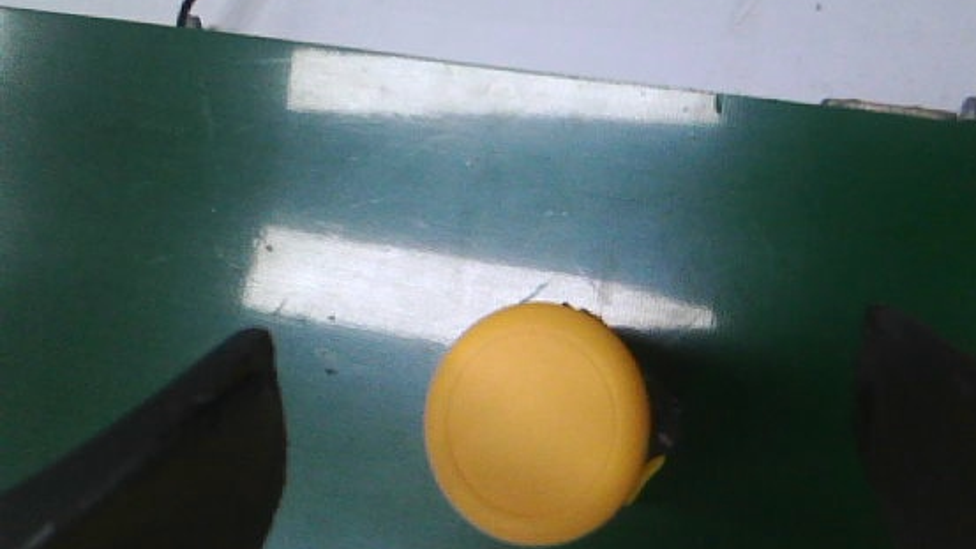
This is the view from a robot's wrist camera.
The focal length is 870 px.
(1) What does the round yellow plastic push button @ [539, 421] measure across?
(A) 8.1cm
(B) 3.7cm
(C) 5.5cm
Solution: B
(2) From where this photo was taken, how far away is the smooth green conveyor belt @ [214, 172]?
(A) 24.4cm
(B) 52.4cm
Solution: A
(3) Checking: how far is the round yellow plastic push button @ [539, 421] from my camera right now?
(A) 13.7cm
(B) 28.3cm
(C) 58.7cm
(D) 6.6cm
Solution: A
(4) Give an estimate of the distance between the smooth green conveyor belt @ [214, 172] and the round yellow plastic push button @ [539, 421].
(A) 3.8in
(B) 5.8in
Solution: B
